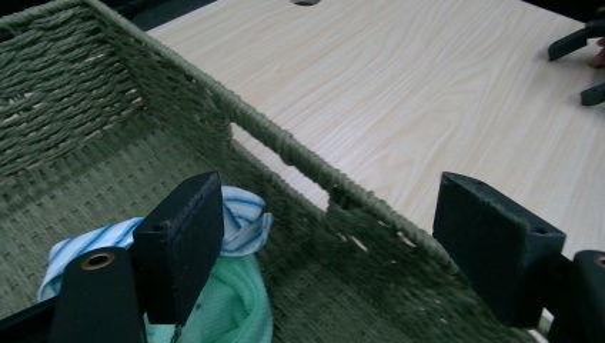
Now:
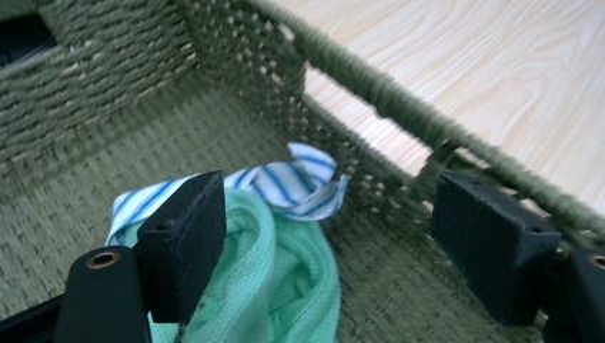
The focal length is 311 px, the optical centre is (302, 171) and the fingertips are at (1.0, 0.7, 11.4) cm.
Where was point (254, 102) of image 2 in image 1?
[196, 143]
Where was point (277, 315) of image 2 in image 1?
out of view
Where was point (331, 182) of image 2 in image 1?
[259, 219]
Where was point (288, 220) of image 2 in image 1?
[223, 256]
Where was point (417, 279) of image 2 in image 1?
[345, 301]
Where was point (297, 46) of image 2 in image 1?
[216, 103]
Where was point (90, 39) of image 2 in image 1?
[30, 91]
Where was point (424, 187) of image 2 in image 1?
[331, 223]
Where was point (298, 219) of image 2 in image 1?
[229, 255]
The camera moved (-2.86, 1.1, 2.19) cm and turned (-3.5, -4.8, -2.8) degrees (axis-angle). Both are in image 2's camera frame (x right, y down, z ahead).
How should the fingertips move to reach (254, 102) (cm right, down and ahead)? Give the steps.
Match in image 1: (196, 143)
Lens distortion: small
Corrected for the turn = (196, 143) rotated by (3.5, 4.8, 2.8) degrees = (226, 120)
Disparity in x = 226 - 254 = -28 px
Pixels from centre = 226 - 302 = -76 px
Depth = (focal length · move right - pixels from centre · move ahead) / disparity = (311 · (-2.86) - (-76) · 2.19) / (-28) = (-889.46 - (-166.44)) / (-28) = -723.02 / (-28) = 25.8 cm
Right of the camera = (x - centre x) · depth / focal length = (254 - 302) · 25.8 / 311 = -4.0 cm
Down from the camera = (y - centre y) · depth / focal length = (102 - 171) · 25.8 / 311 = -5.7 cm
From the fingertips = (right, down, depth) - fingertips = (-4.0, -5.7, 25.8) - (1.0, 0.7, 11.4) = (-5.0, -6.4, 14.4) cm
If I closed now, would that point be between the fingertips? no
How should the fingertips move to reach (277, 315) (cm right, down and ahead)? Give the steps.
Match in image 1: out of view, so can't triangulate
Estimated depth ≈ 17.2 cm
Right of the camera = (x - centre x) · depth / focal length = (277 - 302) · 17.2 / 311 = -1.4 cm
Down from the camera = (y - centre y) · depth / focal length = (315 - 171) · 17.2 / 311 = 8.0 cm
From the fingertips = (right, down, depth) - fingertips = (-1.4, 8.0, 17.2) - (1.0, 0.7, 11.4) = (-2.4, 7.3, 5.8) cm
If I closed now, would that point be between the fingertips? no
